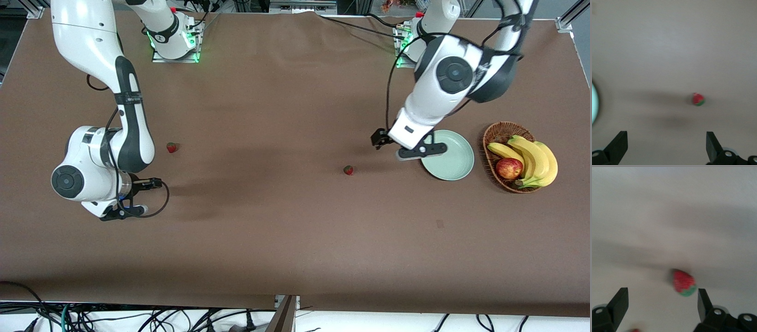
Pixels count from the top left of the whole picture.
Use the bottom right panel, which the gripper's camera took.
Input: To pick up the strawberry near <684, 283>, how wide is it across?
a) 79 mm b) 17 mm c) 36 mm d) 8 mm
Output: c) 36 mm
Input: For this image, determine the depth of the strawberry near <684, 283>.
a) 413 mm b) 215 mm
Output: b) 215 mm
